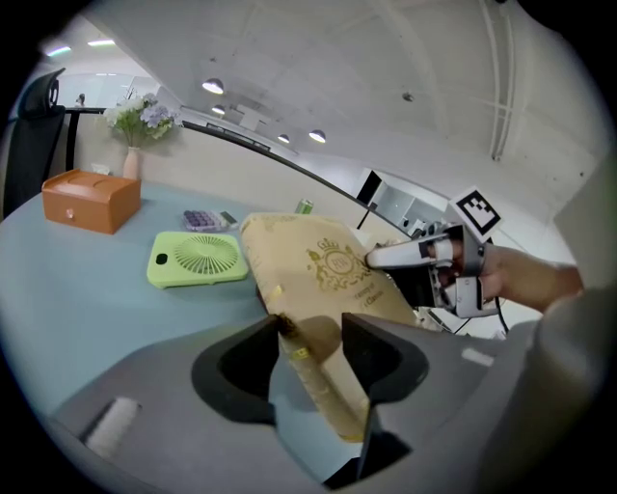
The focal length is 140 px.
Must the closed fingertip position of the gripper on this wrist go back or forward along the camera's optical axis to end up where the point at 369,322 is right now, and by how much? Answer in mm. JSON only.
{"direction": "back", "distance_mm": 36}

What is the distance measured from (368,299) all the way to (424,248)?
0.095 m

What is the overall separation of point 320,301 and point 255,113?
671.8cm

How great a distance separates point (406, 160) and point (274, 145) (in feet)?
17.696

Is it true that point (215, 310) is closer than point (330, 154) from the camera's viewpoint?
Yes

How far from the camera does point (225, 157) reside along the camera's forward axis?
482 millimetres

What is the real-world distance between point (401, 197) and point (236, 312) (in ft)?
18.792

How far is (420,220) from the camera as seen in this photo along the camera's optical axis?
13.136ft

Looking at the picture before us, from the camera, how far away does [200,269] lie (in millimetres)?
194

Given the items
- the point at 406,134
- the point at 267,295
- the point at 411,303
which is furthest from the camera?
the point at 406,134

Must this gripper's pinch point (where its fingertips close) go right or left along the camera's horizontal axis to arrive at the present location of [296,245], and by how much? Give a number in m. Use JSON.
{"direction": "left", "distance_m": 0.021}

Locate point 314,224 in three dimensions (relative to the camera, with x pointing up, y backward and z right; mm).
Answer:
(21, -151, 4)

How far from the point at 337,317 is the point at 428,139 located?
4123 mm

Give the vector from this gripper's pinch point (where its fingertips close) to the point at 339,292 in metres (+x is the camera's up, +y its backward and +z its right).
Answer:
(0.011, -0.011, 0.017)

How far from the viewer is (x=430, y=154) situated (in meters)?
2.307

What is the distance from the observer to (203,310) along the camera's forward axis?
0.164 meters

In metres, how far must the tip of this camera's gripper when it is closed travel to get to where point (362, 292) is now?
0.045

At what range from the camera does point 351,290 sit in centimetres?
12.6

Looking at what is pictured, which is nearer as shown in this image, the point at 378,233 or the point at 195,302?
the point at 195,302

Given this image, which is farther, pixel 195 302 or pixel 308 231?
pixel 195 302

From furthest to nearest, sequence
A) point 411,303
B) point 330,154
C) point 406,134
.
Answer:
1. point 330,154
2. point 406,134
3. point 411,303

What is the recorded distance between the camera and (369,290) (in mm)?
135

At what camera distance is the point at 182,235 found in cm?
22.7

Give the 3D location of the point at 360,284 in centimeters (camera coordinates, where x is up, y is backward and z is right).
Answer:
(-3.9, -13.4, 4.8)

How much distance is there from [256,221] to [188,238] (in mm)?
204

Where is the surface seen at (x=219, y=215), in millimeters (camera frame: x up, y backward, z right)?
(83, -374, -264)

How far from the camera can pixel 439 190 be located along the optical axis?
2317 millimetres
